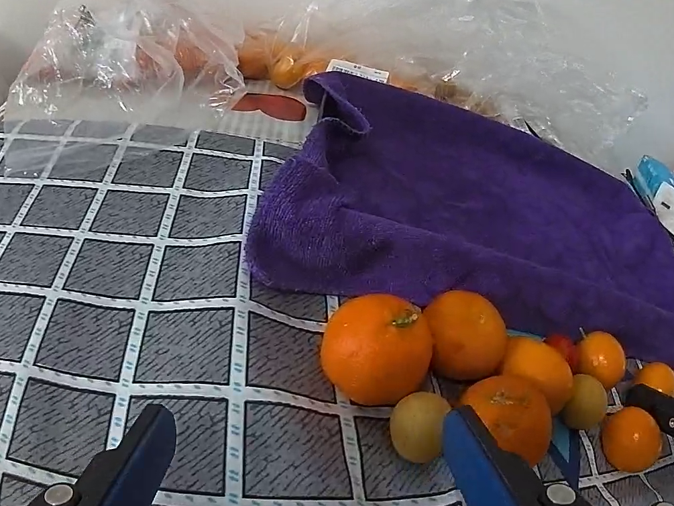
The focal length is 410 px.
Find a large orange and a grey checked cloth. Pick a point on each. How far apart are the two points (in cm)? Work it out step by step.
Large orange: at (377, 339), depth ≈ 13.8 cm
Grey checked cloth: at (1, 323), depth ≈ 13.7 cm
Gap in the image plane ≈ 15.2 cm
Depth gap = 13.8 - 13.7 = 0.1 cm
Straight-line distance = √(gap in the image plane² + depth gap²) = √(15.2² + 0.1²) = 15.2 cm
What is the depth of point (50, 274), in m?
0.159
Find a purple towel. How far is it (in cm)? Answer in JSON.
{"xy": [410, 196], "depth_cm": 25.0}
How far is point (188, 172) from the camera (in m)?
0.222
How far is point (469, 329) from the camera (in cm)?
15.6
